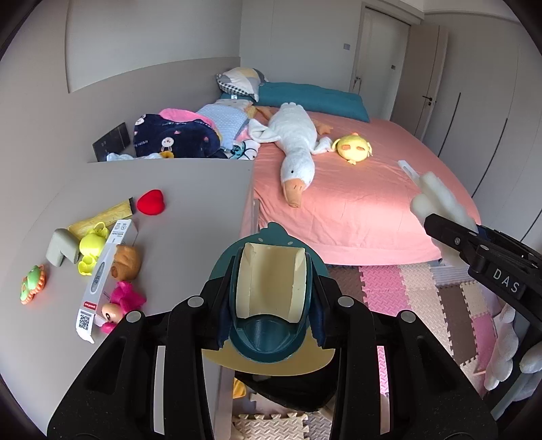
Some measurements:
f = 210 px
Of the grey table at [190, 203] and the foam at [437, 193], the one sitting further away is the grey table.
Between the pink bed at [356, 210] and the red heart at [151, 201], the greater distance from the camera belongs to the pink bed.
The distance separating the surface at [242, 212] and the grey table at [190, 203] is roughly 86 millimetres.
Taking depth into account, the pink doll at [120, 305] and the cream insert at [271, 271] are 170 millimetres apart.
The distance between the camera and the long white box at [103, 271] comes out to 177 millimetres.
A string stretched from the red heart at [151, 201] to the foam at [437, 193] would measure 348 millimetres.
